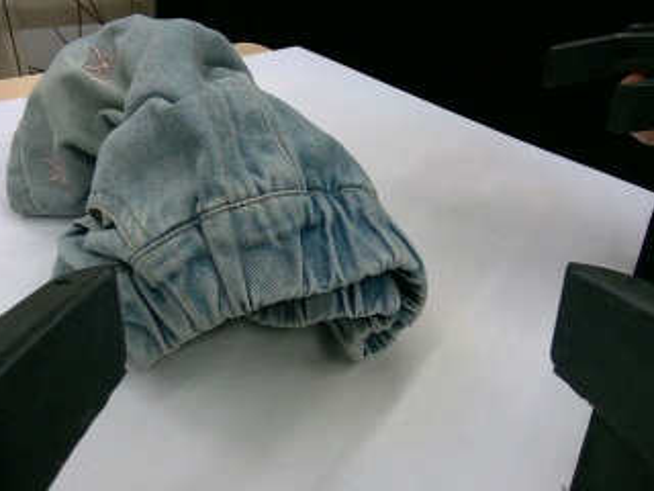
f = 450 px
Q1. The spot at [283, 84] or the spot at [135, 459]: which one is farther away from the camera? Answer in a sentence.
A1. The spot at [283, 84], it's more distant.

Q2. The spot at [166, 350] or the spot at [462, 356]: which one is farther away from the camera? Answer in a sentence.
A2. The spot at [462, 356], it's more distant.

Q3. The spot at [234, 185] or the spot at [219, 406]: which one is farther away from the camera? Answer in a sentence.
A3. The spot at [219, 406], it's more distant.

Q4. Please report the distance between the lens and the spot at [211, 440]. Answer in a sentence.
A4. I'd estimate 19.9 centimetres.

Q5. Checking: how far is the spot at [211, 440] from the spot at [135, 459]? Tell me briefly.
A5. Around 3.3 centimetres.

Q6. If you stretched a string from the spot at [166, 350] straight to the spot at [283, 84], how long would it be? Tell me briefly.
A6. roughly 41.5 centimetres

